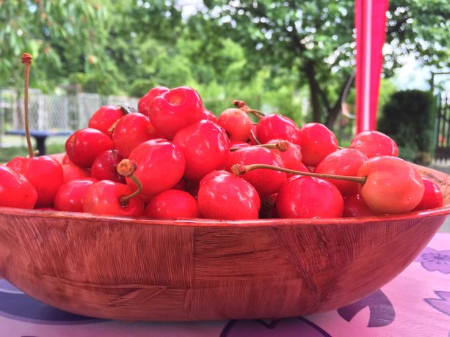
Estimate the distance between the camera and the cherry stem at 271,167. [metres] Reply in plain English. The cherry stem at 271,167 is at a depth of 0.198 m.
How far is point 26,200 from me, looking through this camera? [metres] Reply in plain English. In this image, the depth of point 26,200 is roughly 0.201 m.
The red cherry at 309,198 is less than 0.3 m from camera, true? yep
How far does the camera sit from point 37,266? [metres] Reply in plain English. Relative to the camera, point 37,266 sits at a depth of 0.194 m.
Could you estimate how far point 213,159 is from the camera? [metres] Reply in plain English. From the viewpoint of this photo, point 213,159 is 0.204 m away.
